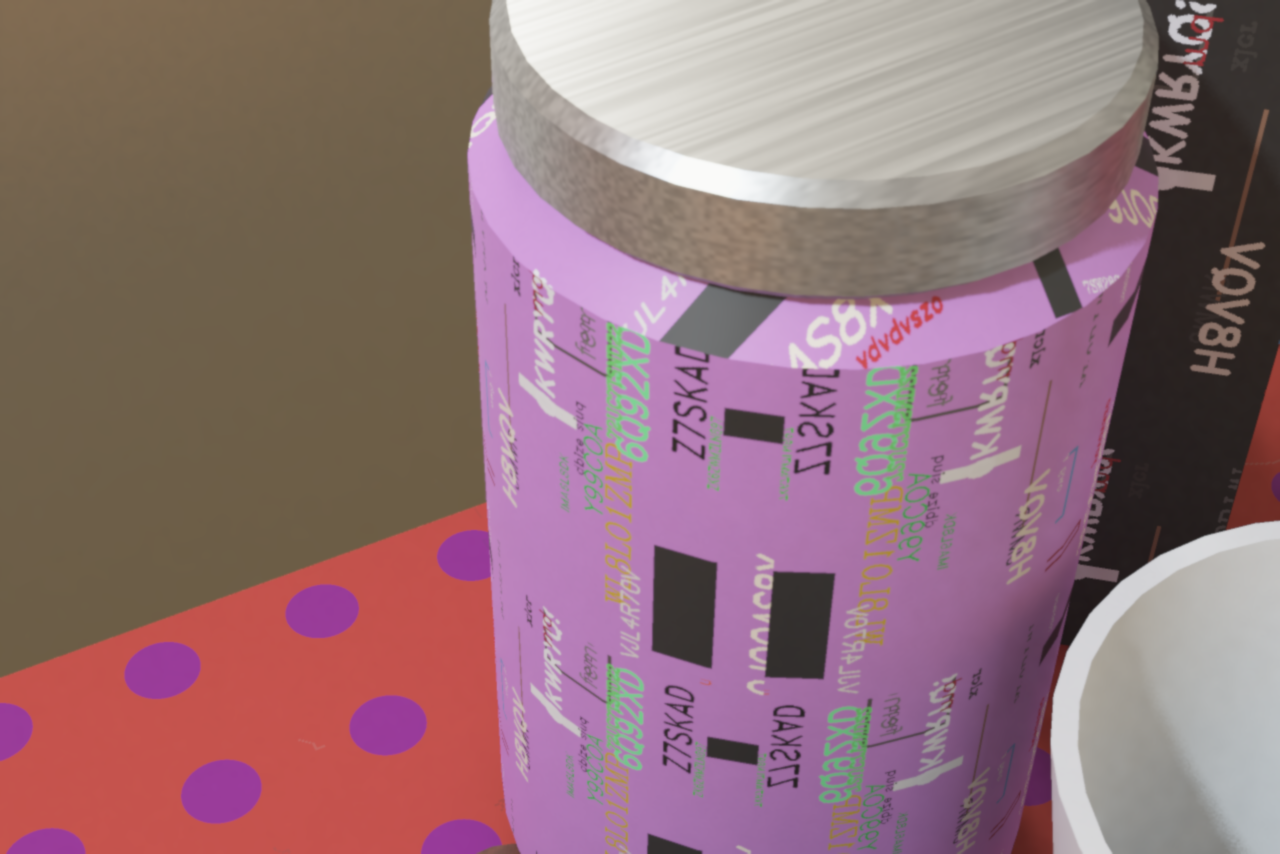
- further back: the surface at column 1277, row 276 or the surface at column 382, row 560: the surface at column 382, row 560
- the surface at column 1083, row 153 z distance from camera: 207 mm
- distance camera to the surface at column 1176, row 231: 285 mm
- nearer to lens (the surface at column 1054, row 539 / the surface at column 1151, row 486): the surface at column 1054, row 539
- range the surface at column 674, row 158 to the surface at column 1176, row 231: 110 mm
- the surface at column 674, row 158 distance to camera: 203 mm
